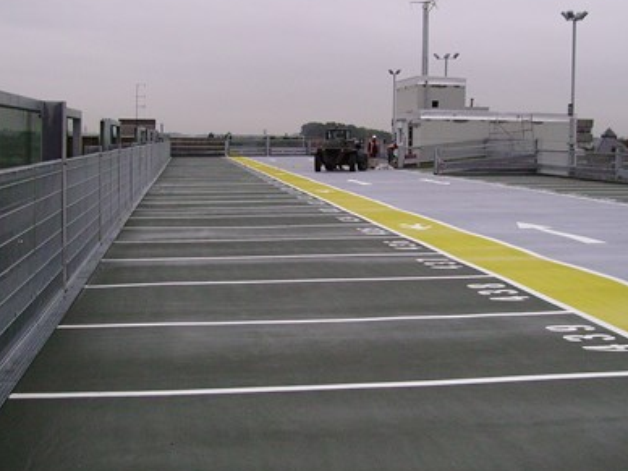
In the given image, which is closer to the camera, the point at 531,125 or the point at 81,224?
the point at 81,224

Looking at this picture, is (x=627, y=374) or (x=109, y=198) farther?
(x=109, y=198)

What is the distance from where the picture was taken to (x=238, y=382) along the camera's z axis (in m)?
7.48

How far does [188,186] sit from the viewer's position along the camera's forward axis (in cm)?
3395

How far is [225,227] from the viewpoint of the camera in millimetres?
19781

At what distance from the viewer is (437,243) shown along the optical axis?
54.8 ft

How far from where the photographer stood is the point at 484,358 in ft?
27.1

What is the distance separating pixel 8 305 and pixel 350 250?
8596 millimetres

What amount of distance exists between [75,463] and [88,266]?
819 centimetres

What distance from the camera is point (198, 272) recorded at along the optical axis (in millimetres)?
13363

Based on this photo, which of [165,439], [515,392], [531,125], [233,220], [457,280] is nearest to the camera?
[165,439]

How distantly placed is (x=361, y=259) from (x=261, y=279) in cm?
238

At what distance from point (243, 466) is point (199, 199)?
22.4 meters

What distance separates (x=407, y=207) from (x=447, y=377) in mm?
17197

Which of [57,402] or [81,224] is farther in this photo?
[81,224]

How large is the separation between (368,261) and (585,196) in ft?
53.6

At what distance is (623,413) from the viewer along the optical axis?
669 cm

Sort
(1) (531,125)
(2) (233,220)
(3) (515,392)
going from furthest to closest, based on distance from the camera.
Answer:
1. (1) (531,125)
2. (2) (233,220)
3. (3) (515,392)

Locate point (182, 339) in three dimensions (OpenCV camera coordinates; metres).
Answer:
(-1.22, 0.95, 9.06)

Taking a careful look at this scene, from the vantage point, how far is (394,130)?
210 ft

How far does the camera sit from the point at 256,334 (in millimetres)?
9304

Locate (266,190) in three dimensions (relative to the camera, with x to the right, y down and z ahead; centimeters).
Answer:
(-157, -149, 3235)

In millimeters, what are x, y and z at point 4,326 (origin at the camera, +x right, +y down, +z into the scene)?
(-2461, 720, 7778)
